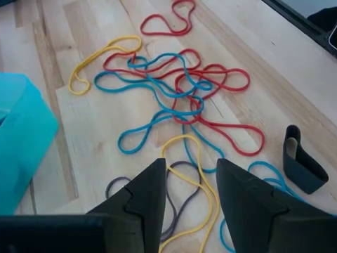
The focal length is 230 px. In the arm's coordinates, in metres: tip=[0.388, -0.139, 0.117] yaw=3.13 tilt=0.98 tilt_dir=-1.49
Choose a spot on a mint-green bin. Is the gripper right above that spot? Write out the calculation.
Mint-green bin: pixel (8, 133)
Spot straight below the gripper: (200, 221)
Gap right in the picture ≈ -0.161 m
Gap up in the picture ≈ 0.063 m
Picture right, in the arm's axes = (cos(yaw), sin(yaw)) = (cos(3.13), sin(3.13)) = (-1.000, 0.012)
Picture up, in the arm's axes = (-sin(yaw), cos(yaw)) = (-0.012, -1.000)
Move = gap right × picture right + gap up × picture up = -0.161 × (-1.000, 0.012) + 0.063 × (-0.012, -1.000) = (0.160, -0.065) m
Goal = tip + move = (0.388, -0.139) + (0.160, -0.065) = (0.548, -0.204) m
Length of the move = √(0.160² + (-0.065)²) = 0.173 m
Lined up (within 0.02 m)? 0.173 ≥ 0.02, so no
